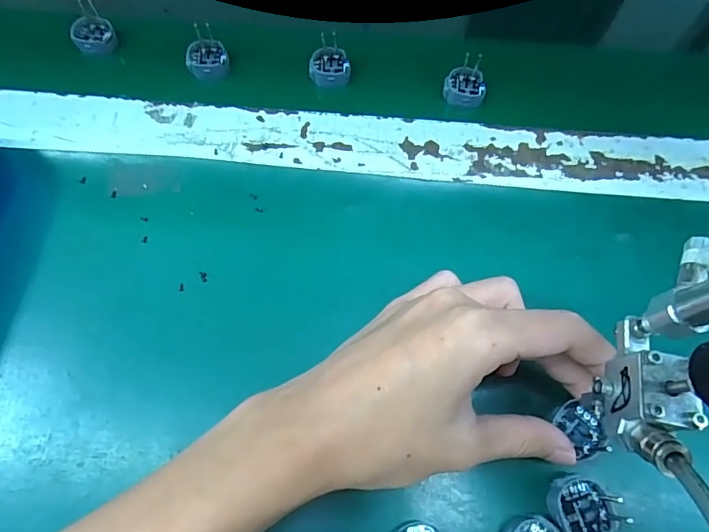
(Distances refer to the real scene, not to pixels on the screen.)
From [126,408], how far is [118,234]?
9.9 centimetres

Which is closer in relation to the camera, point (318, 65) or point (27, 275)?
point (27, 275)

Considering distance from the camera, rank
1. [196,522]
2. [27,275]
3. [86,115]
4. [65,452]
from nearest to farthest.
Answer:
[196,522], [65,452], [27,275], [86,115]

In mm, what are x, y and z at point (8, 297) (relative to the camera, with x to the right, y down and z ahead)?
(-193, 17, 254)

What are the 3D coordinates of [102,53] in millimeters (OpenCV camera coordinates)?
(-185, -156, 336)

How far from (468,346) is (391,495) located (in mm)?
91

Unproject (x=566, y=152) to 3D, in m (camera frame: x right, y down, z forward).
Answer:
(0.137, -0.073, 0.295)

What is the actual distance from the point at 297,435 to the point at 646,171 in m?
0.268

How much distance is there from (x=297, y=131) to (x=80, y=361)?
184 millimetres

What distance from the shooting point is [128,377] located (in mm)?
234

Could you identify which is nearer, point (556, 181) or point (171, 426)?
point (171, 426)

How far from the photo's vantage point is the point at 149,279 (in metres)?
0.256

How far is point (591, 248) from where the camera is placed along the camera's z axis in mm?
267

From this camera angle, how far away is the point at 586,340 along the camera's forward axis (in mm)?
189

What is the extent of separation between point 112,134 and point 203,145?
60 millimetres

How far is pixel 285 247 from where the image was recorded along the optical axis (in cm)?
26.4

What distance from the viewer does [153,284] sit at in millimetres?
254

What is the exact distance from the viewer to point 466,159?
291 millimetres

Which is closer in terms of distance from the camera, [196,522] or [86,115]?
[196,522]

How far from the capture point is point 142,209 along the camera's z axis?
27.1 cm

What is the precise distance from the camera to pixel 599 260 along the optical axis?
264mm

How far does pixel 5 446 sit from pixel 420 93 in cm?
33.3

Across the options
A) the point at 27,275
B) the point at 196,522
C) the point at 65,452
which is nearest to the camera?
the point at 196,522
